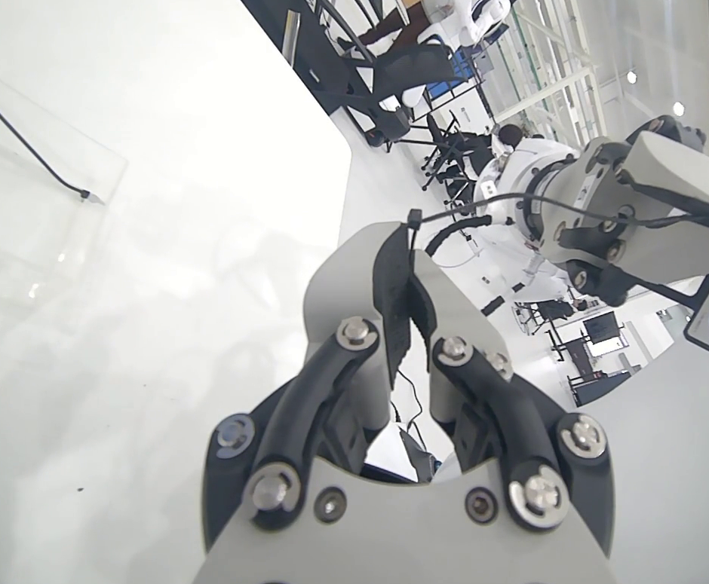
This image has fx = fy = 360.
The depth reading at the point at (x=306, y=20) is 41.9 inches.
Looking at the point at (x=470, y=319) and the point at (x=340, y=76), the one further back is the point at (x=340, y=76).
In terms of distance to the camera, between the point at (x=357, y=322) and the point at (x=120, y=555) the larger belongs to the point at (x=120, y=555).
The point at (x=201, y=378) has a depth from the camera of 11.0 inches.
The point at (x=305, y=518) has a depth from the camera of 2.5 inches.
